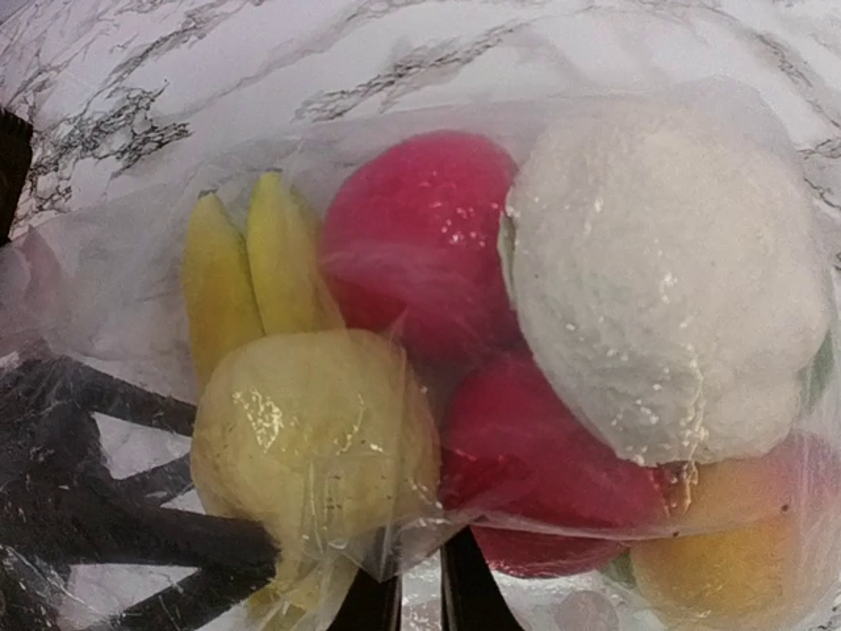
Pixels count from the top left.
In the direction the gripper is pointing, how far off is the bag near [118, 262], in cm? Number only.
16.7
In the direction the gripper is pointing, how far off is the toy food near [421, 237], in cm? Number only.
5.0
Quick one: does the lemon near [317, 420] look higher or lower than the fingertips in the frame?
higher
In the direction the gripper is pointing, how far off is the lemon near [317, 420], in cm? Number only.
0.8
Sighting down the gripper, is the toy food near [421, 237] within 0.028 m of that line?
nope
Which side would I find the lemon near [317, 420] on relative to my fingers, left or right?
left
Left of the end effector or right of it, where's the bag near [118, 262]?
left
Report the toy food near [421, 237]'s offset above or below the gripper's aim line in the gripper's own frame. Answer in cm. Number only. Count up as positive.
5.4
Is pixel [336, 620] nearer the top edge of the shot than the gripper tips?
nope
